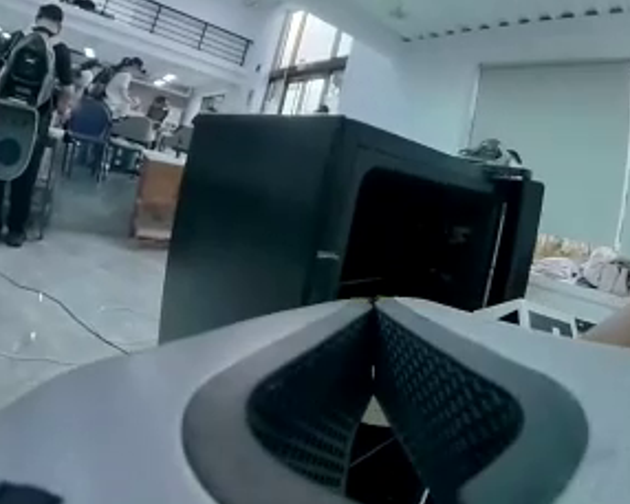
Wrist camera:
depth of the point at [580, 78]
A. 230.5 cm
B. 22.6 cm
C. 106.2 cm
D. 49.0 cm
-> A
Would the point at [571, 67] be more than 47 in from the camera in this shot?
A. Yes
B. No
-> A
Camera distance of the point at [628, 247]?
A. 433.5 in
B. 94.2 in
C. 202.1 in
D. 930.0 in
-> B
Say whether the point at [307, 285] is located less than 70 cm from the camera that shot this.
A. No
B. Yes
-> B
